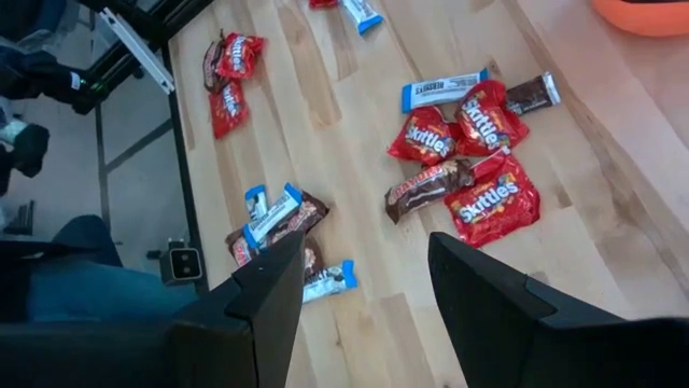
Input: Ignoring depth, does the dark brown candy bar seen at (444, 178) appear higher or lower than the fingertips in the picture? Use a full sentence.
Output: The dark brown candy bar seen at (444, 178) is higher in the picture.
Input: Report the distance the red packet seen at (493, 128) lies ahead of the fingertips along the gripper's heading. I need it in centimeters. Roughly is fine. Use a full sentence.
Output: Counting only the direction the gripper points, the red packet seen at (493, 128) is ahead of the jaw tips by 23 cm.
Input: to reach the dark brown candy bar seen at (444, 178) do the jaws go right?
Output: Yes.
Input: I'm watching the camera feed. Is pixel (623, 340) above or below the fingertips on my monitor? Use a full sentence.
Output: In the picture, pixel (623, 340) is below the fingertips.
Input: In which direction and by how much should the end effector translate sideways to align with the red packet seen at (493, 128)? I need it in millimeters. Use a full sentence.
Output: The left-right offset of the red packet seen at (493, 128) with respect to the end effector is 127 mm right.
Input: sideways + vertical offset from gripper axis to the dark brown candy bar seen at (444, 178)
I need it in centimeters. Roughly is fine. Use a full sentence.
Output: The sideways and vertical offset from the gripper's axis to the dark brown candy bar seen at (444, 178) is 9 cm right and 5 cm down.
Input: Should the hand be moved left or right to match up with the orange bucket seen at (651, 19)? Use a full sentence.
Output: To center on the orange bucket seen at (651, 19), the arm must translate right.
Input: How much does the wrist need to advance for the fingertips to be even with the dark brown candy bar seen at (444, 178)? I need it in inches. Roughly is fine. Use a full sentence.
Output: The fingertips would come level with the dark brown candy bar seen at (444, 178) after a forward move of 9 in.
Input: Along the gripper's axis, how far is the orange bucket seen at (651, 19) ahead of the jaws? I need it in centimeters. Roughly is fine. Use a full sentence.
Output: Measured along the approach axis, the fingertips are short of the orange bucket seen at (651, 19) by 20 cm.
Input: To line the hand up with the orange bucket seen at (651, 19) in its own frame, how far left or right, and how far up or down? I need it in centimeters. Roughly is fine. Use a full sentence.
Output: The sideways and vertical offset from the gripper's axis to the orange bucket seen at (651, 19) is 22 cm right and 9 cm up.
